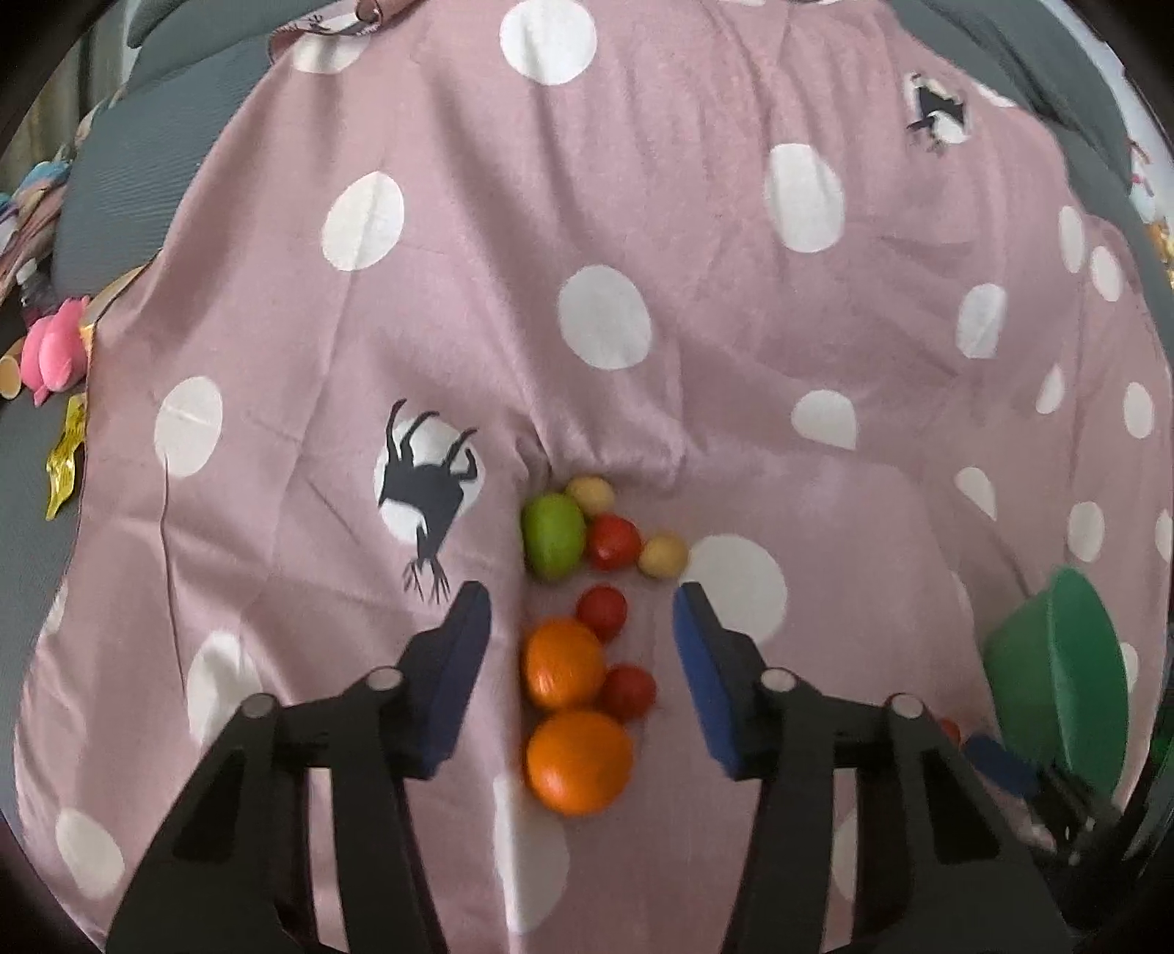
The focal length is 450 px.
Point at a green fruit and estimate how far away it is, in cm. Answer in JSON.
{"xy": [552, 521], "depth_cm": 22.5}
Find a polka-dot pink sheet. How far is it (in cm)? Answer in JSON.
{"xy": [748, 263], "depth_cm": 26.0}
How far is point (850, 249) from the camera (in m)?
0.238
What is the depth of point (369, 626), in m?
0.201
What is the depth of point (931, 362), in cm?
28.6
